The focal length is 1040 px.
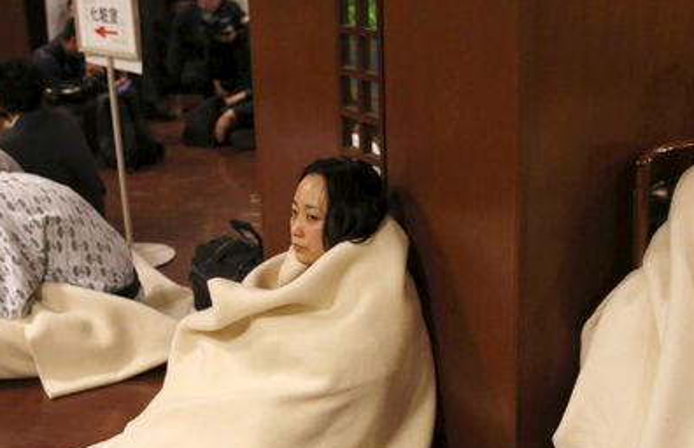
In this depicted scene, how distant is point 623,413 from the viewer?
2.09 m

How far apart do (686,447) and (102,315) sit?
234 cm

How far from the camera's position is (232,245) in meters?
3.69

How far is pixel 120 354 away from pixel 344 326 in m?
1.56

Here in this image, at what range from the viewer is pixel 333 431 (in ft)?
8.03

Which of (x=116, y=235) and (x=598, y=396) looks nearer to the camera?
(x=598, y=396)

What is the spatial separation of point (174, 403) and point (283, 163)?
37.0 inches

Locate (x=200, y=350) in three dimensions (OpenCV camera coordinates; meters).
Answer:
(-0.37, 0.33, 2.71)

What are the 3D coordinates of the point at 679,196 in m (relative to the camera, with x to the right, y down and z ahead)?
(0.71, -0.06, 2.18)

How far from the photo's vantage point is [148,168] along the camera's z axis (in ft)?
23.4

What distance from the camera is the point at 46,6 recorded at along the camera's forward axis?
8353 millimetres

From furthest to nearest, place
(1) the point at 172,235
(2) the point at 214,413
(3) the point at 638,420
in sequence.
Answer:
(1) the point at 172,235 → (2) the point at 214,413 → (3) the point at 638,420

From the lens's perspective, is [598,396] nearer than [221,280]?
Yes

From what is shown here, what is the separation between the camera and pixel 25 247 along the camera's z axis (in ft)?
12.0

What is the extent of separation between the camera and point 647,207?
2.31 meters

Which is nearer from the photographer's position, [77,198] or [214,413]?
[214,413]

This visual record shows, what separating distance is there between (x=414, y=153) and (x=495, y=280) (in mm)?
433

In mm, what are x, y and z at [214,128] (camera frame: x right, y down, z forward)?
(-947, -689, 7802)

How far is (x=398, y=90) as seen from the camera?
104 inches

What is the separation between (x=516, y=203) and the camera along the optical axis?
223 centimetres

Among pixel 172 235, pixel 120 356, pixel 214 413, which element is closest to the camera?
pixel 214 413

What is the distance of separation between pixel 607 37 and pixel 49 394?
2308mm

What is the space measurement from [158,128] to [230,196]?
102 inches
